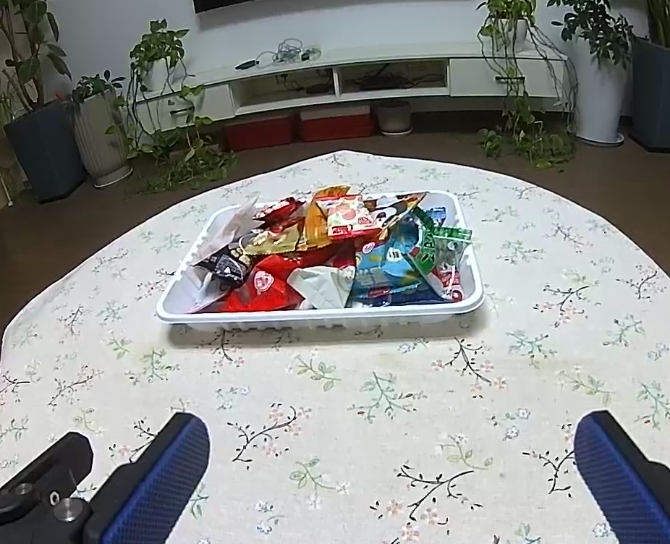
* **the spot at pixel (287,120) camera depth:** 2.07 meters.
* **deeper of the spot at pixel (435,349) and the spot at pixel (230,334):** The spot at pixel (230,334).
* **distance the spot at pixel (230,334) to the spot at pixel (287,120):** 1.87 meters.
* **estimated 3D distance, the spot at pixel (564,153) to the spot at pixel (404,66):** 0.85 meters.
